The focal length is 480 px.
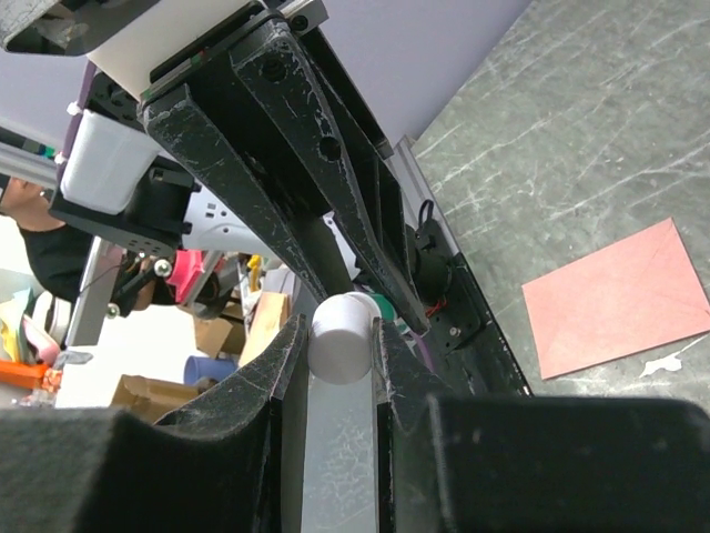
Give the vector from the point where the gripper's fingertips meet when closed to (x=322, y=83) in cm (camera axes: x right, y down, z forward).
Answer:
(-1.0, -8.5, 2.7)

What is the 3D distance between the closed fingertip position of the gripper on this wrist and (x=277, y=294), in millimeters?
811

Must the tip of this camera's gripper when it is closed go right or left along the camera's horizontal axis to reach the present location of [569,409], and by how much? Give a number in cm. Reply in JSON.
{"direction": "right", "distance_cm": 1.7}

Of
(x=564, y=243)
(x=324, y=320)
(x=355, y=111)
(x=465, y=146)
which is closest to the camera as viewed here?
(x=324, y=320)

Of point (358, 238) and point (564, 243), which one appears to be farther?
point (564, 243)

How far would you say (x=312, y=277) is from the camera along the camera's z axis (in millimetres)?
191

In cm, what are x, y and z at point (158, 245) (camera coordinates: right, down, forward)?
(-20.6, -2.1, 50.8)

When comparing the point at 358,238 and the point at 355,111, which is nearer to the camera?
the point at 358,238

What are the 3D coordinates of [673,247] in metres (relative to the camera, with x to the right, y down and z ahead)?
(0.287, -0.017, 0.424)

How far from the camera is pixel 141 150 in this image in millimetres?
364

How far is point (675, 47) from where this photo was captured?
0.476 metres

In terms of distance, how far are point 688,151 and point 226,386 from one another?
19.68 inches

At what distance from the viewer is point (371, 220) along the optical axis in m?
0.202

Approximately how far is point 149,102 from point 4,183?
32.25 inches

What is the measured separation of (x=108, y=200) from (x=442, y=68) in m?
0.528

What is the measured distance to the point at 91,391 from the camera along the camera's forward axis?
2.568m

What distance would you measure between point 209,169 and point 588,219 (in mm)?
443

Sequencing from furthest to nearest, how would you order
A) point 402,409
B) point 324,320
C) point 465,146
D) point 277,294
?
point 277,294 → point 465,146 → point 324,320 → point 402,409

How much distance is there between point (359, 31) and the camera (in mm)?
681

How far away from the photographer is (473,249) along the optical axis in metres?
0.625

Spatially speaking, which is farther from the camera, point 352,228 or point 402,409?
point 352,228

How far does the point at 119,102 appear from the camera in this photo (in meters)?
0.298

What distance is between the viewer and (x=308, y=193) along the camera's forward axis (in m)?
0.211

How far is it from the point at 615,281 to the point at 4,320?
129.91 inches

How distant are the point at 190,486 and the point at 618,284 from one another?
48.4 centimetres

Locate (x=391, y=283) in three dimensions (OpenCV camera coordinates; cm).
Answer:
(1.4, 0.7, 18.7)

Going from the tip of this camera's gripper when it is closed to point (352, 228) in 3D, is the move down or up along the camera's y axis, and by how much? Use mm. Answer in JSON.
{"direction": "up", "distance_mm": 33}
